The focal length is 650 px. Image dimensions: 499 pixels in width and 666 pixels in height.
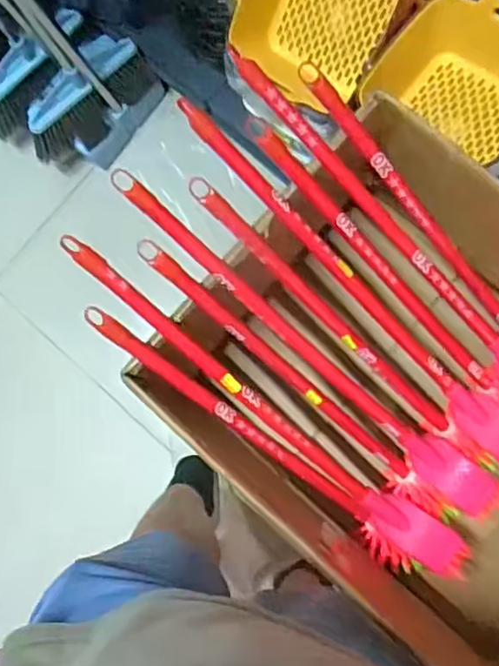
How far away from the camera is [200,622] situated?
1.508ft

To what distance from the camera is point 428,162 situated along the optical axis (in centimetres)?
68.5

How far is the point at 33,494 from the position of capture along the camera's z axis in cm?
169.1

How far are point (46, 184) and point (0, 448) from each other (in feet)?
2.816

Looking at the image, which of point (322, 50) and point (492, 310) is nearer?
point (492, 310)

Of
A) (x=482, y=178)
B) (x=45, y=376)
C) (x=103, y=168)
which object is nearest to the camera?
(x=482, y=178)

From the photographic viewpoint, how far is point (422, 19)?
99.6 cm

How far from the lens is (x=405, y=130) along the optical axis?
2.176ft

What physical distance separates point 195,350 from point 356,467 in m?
0.322

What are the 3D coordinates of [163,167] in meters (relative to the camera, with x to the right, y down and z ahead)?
(-0.202, -0.390, 1.544)

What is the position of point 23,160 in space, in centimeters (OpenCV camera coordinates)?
(-70.7, -53.8, 205.8)

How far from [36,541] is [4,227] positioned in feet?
3.270

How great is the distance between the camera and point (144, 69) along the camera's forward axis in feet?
4.623

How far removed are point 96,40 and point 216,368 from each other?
38.04 inches

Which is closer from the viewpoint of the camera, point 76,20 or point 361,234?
point 361,234

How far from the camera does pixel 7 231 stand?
209.2 cm

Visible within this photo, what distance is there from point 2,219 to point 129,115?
819 mm

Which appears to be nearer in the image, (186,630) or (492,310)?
(186,630)

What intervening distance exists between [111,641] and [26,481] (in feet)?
4.406

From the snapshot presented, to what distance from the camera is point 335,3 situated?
1035mm

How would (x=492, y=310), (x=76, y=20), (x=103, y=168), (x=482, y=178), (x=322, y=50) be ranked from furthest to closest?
(x=103, y=168) > (x=76, y=20) > (x=322, y=50) > (x=492, y=310) > (x=482, y=178)

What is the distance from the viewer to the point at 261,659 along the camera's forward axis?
40.3cm

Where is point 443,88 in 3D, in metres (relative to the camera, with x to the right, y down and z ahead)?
(0.304, -0.382, 1.014)
